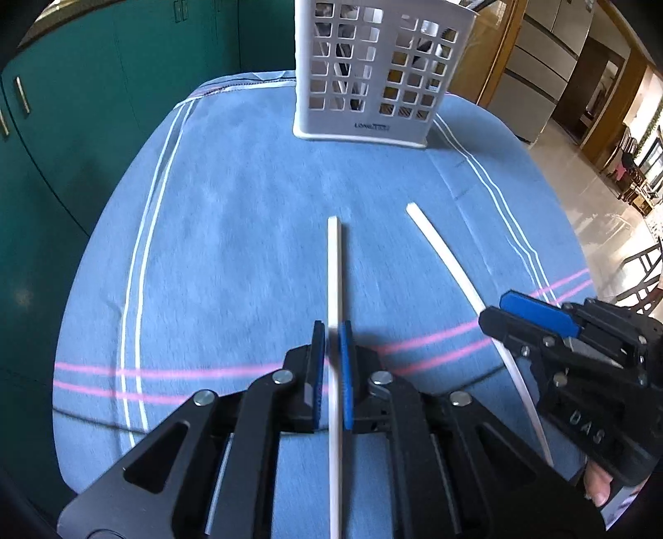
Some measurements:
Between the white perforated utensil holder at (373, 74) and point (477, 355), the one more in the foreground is point (477, 355).
